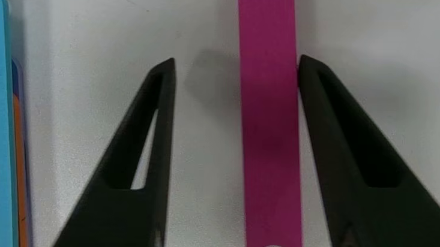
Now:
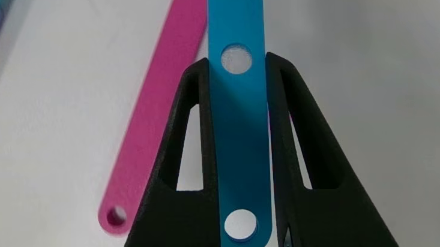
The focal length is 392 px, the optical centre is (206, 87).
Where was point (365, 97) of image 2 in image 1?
out of view
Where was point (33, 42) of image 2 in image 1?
[76, 82]
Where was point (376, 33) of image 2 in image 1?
out of view
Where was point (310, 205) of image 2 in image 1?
on the gripper
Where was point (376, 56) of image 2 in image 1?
out of view
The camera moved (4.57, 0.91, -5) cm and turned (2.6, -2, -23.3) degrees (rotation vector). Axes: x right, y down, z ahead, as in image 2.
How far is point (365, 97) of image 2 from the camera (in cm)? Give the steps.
Match in image 1: out of view, so can't triangulate
Depth by eye ~ 17.5 cm
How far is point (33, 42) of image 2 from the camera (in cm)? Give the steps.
Match in image 1: (76, 82)
Lens distortion: small
With the camera's turn undone = (76, 82) rotated by (-2.6, 2, 23.3) degrees = (100, 52)
Shift in x = 100 - 33 = 67 px
Pixels from centre = 100 - 206 = -106 px
Depth = (focal length * move right - pixels from centre * move ahead) / shift = (392 * 4.57 - (-106) * (-5)) / 67 = (1791.44 - 530) / 67 = 1261.44 / 67 = 18.8 cm
